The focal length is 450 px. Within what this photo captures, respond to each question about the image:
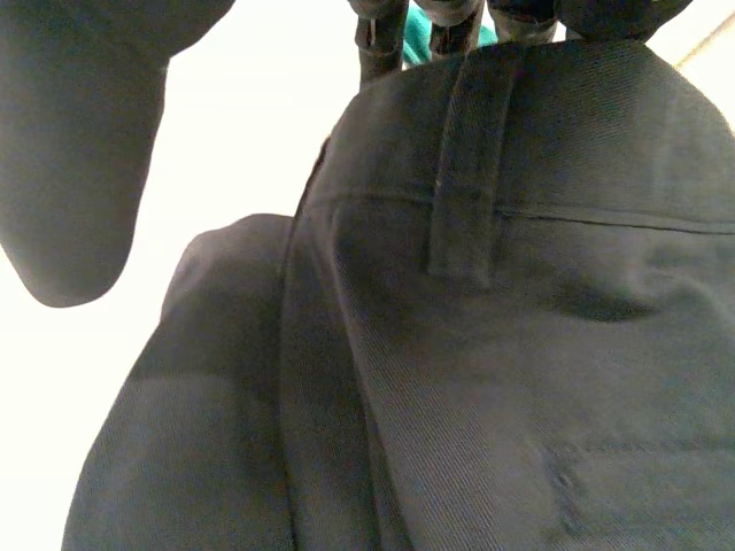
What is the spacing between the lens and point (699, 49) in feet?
2.372

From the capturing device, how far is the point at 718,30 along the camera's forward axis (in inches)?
27.70
